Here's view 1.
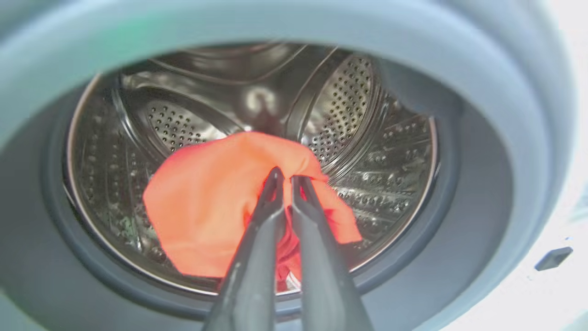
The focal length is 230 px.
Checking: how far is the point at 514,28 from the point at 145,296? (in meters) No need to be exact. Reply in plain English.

Straight line: 0.32 metres.

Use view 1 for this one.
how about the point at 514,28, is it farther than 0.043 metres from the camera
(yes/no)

yes

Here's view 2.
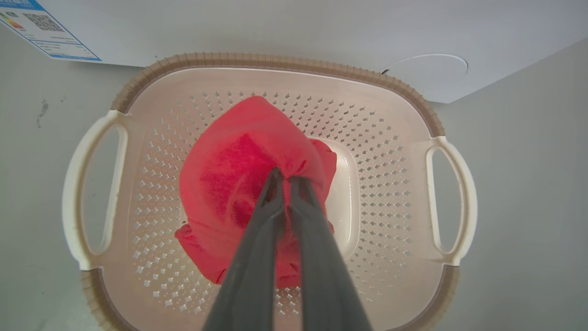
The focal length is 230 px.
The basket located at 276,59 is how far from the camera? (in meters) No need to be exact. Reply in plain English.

About 0.22 metres from the camera.

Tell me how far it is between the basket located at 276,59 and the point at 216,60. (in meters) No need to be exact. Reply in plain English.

About 0.06 metres.

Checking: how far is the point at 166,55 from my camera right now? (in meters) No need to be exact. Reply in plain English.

Roughly 0.29 metres.

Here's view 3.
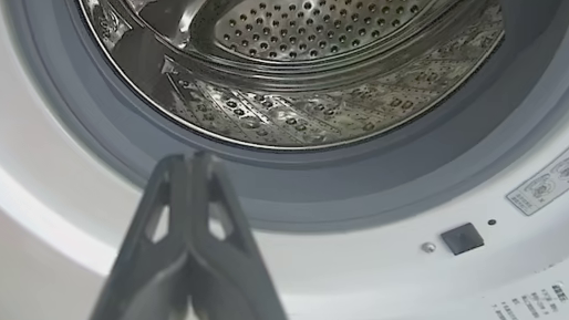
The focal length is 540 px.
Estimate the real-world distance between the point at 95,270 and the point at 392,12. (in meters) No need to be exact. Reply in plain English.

My estimate is 0.50 metres.

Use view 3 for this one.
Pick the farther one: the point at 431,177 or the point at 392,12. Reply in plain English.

The point at 392,12 is farther.

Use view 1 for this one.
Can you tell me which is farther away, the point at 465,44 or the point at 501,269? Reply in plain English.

Farther: the point at 501,269

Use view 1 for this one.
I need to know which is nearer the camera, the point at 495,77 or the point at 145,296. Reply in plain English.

The point at 495,77 is in front.

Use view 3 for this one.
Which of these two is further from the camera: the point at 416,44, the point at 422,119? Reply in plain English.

It's the point at 416,44.

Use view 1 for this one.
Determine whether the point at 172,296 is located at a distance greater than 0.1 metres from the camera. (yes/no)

yes

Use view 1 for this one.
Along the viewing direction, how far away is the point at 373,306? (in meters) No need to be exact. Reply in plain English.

Estimated at 0.25 metres.

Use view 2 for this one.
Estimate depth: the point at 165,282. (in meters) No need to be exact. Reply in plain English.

It's roughly 0.21 metres from the lens.

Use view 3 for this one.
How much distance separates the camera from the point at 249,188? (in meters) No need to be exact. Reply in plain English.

The point at 249,188 sits about 0.40 metres away.

